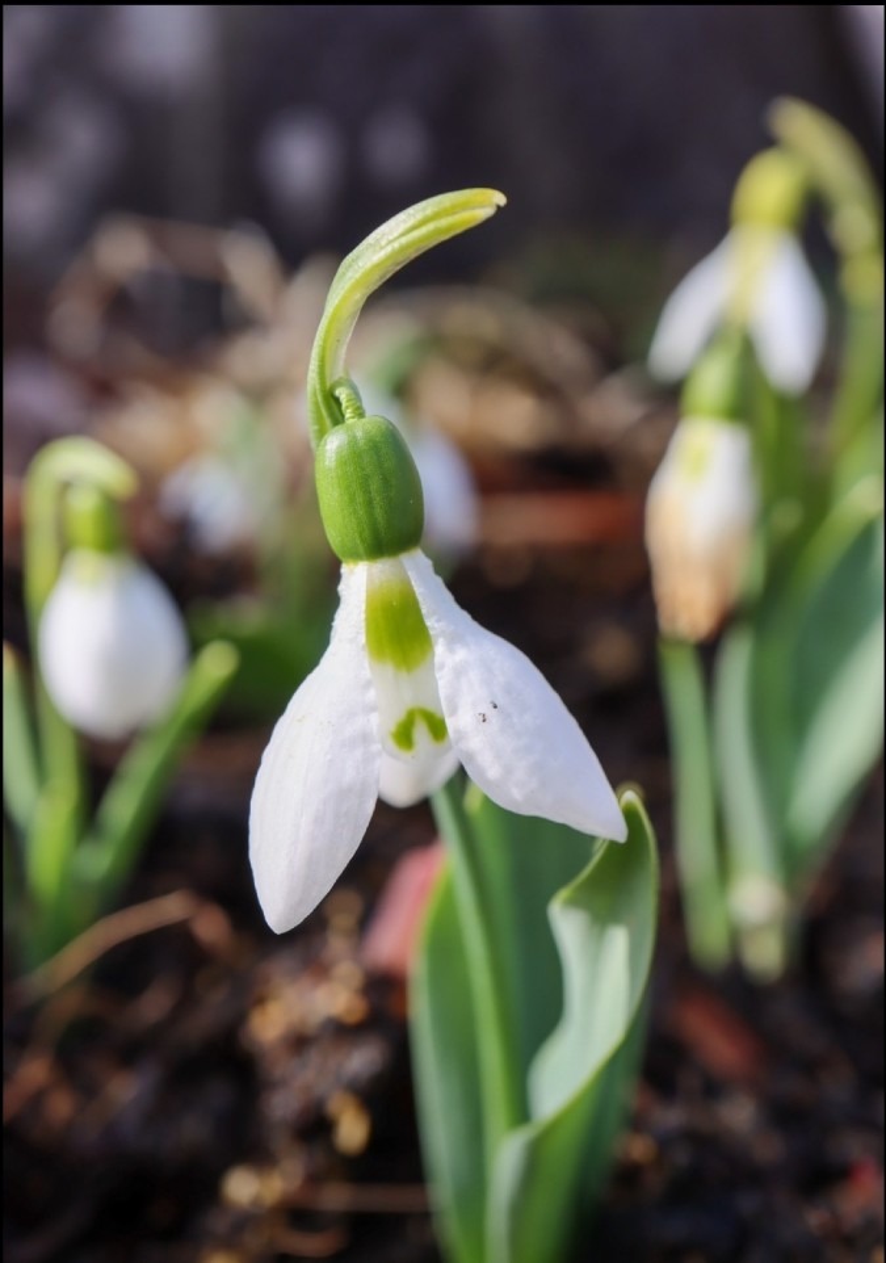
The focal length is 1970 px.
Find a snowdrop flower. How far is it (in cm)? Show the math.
Pixel: (403, 696)
Edge pixels: (313, 909), (391, 424)
Span in the image = √((391 − 313)² + (909 − 424)²) = 491 px
Physical span ≈ 2.8 cm
Distance from the camera = focal length × physical span / span in the image = 1970 × 2.8 / 491 = 11.2 cm
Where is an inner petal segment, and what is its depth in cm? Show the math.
Pixel: (403, 668)
Edge pixels: (382, 561), (421, 763)
Span in the image = √((421 − 382)² + (763 − 561)²) = 206 px
Physical span ≈ 1.2 cm
Distance from the camera = focal length × physical span / span in the image = 1970 × 1.2 / 206 = 11.5 cm
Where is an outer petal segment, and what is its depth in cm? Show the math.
Pixel: (318, 775)
Edge pixels: (281, 932), (362, 567)
Span in the image = √((362 − 281)² + (932 − 567)²) = 374 px
Physical span ≈ 2.1 cm
Distance from the camera = focal length × physical span / span in the image = 1970 × 2.1 / 374 = 11.1 cm
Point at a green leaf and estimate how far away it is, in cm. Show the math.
Pixel: (696, 805)
Edge pixels: (677, 642), (712, 968)
Span in the image = √((712 − 677)² + (968 − 642)²) = 328 px
Physical span ≈ 3.2 cm
Distance from the camera = focal length × physical span / span in the image = 1970 × 3.2 / 328 = 19.2 cm
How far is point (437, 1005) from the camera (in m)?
0.151
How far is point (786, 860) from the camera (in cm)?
19.0
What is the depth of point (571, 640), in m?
0.269
